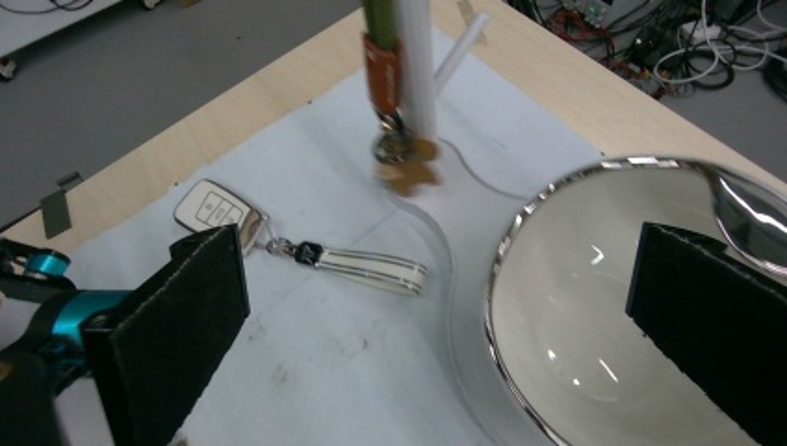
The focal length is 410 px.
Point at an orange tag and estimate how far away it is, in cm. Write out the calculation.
Pixel: (383, 69)
Endpoints: (368, 75), (400, 72)
Span in pixels = √((400 - 368)² + (75 - 72)²) = 32 px
Actual span ≈ 1.4 cm
Distance from the camera = focal length · actual span / span in pixels = 410 · 1.4 / 32 = 17.9 cm
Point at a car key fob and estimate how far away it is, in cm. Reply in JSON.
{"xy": [212, 209], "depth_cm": 28.8}
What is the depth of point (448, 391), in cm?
23.2
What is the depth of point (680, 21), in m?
1.117
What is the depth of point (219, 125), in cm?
36.7
